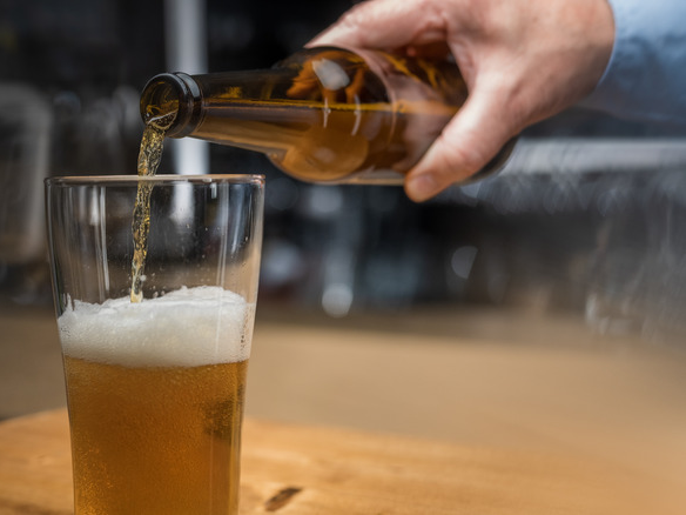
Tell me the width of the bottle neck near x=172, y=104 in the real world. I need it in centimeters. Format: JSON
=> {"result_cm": 2.8}
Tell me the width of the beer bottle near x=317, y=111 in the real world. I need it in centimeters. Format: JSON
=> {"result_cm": 6.6}
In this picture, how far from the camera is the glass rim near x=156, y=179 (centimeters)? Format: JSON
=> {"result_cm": 48.9}
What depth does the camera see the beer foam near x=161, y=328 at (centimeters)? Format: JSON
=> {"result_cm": 49.5}
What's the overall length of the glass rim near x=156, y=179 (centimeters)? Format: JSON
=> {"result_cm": 8.4}
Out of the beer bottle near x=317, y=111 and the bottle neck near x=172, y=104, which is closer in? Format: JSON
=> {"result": "bottle neck"}
